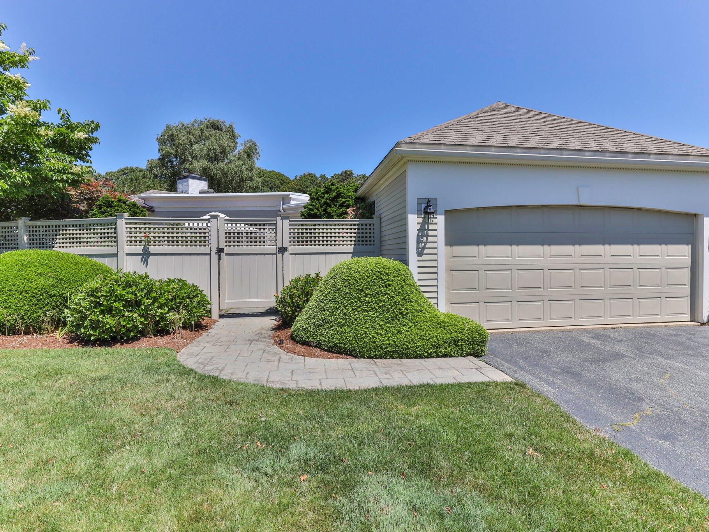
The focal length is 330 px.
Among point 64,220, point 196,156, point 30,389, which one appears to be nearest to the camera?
point 30,389

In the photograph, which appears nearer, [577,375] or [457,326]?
[577,375]

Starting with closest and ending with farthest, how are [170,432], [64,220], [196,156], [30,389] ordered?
[170,432] < [30,389] < [64,220] < [196,156]

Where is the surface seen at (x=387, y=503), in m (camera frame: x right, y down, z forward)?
(0.18, 1.28, 1.81)

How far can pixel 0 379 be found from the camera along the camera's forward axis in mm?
3754

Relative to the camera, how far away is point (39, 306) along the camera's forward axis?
5.55 metres

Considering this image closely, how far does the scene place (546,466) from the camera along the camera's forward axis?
6.89 feet

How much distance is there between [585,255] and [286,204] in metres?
8.99

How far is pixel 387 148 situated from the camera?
6137mm

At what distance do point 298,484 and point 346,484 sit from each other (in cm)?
28

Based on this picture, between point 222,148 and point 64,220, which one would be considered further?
point 222,148

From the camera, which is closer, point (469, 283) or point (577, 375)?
point (577, 375)

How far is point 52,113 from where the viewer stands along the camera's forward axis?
7.81 meters

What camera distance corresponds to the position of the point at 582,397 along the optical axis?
128 inches

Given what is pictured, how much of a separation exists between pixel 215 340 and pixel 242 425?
309 centimetres

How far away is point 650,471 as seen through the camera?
2087mm

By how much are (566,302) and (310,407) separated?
17.8ft

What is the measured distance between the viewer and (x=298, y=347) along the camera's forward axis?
4983 mm

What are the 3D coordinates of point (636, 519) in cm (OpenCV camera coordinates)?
(147, 132, 169)

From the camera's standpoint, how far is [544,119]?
695 cm

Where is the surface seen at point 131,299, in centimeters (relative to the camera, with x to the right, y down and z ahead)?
(-342, 52, 530)

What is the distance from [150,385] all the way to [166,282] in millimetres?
2857

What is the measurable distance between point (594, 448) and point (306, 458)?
2030mm
